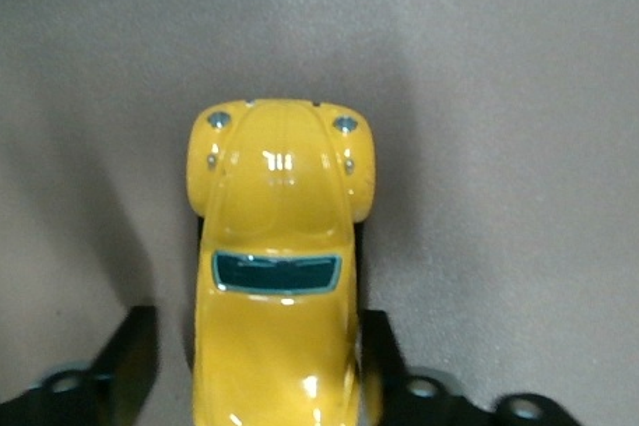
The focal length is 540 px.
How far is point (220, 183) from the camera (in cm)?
13.3
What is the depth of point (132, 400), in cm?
13.6
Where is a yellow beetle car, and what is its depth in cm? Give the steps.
Location: (277, 291)
Opposite edges: (197, 285), (355, 285)
Span in the image = 355 - 197 = 158 px
Real span ≈ 3.8 cm
Distance = focal length * real span / span in the image = 540 * 3.8 / 158 = 13.0 cm
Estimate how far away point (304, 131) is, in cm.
13.4
